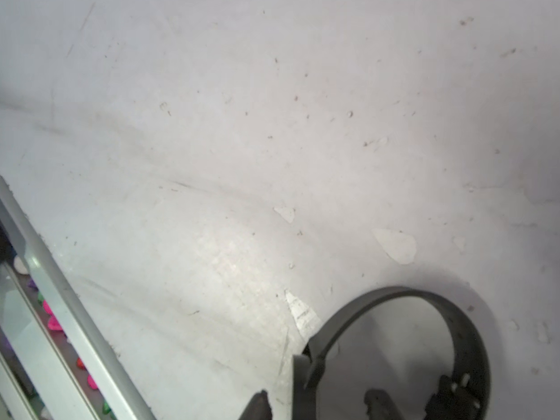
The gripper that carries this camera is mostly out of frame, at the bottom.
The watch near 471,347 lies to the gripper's right.
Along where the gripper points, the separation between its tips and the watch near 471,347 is 0.017 meters.
